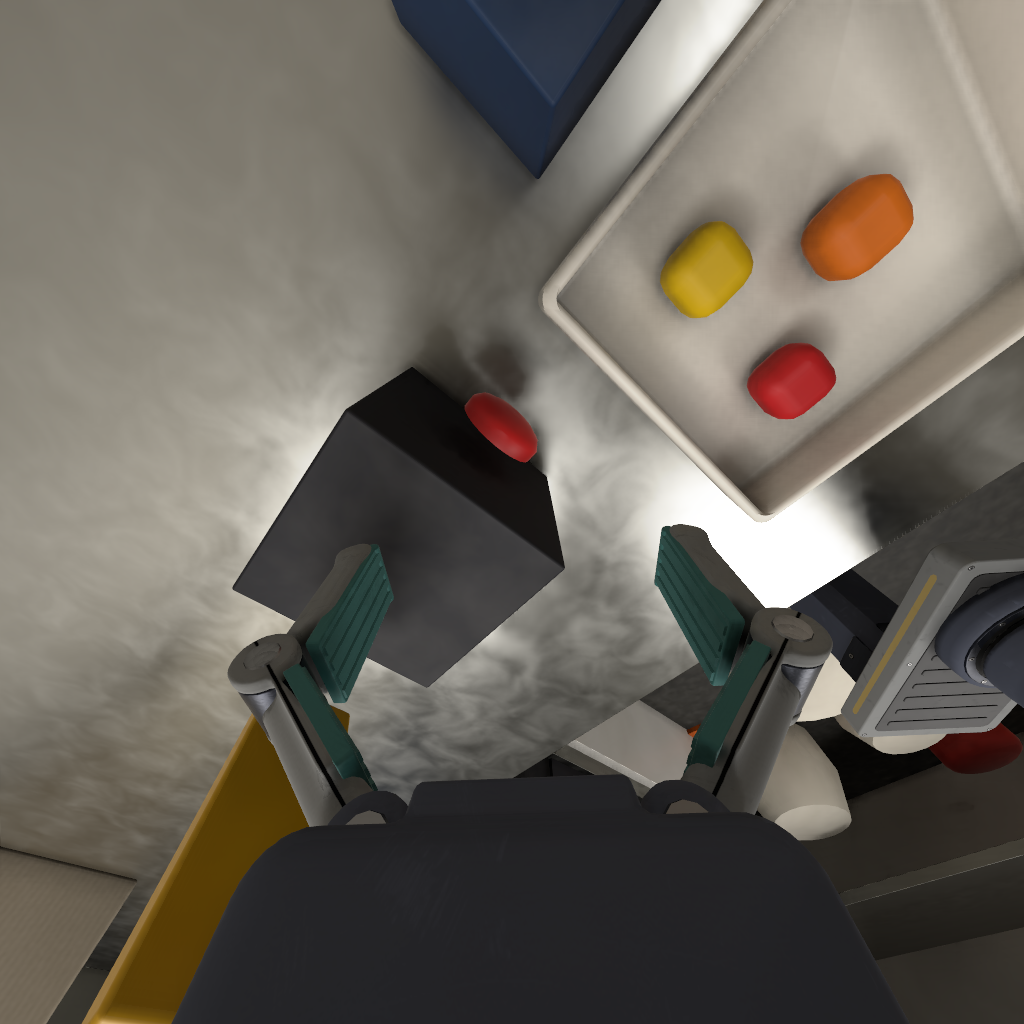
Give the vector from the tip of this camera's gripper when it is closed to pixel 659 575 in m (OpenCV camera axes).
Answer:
(0.049, 0.004, -0.002)

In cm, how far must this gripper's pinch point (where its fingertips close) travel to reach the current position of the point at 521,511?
9.5

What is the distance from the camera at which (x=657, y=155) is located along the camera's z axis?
18.9cm

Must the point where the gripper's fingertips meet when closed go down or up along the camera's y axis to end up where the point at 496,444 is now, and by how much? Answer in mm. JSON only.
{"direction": "up", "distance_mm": 56}

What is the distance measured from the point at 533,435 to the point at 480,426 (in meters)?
0.036

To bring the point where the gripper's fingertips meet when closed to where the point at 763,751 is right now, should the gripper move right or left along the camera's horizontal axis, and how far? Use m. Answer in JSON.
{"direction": "right", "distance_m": 0.044}

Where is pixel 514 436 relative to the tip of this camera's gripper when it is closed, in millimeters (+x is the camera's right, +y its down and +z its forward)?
(-2, -61, 79)

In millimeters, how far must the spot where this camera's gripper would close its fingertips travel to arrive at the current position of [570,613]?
292

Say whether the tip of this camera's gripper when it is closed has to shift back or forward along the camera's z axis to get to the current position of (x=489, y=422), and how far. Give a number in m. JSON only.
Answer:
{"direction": "forward", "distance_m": 0.075}

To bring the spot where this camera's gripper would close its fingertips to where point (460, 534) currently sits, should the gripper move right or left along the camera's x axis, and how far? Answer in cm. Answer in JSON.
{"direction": "left", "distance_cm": 3.1}

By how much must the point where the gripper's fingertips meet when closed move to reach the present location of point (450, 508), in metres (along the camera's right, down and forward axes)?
(-0.035, -0.020, 0.060)

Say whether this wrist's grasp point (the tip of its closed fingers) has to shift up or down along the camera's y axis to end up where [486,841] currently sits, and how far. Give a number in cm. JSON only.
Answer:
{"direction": "down", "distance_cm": 2.2}

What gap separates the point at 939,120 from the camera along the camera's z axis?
21.3cm

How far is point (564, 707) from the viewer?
48.5cm

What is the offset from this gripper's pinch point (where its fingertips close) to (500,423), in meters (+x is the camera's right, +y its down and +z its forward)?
(-0.009, -0.068, 0.076)

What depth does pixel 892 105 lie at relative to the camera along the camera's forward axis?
8.27 inches

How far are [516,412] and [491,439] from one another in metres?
0.029

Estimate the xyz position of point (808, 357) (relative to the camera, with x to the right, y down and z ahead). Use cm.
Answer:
(19.1, -9.9, 24.3)

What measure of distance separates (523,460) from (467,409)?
4.5 centimetres

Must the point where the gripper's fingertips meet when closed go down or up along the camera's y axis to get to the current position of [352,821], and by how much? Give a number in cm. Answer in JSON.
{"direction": "down", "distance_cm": 2.9}
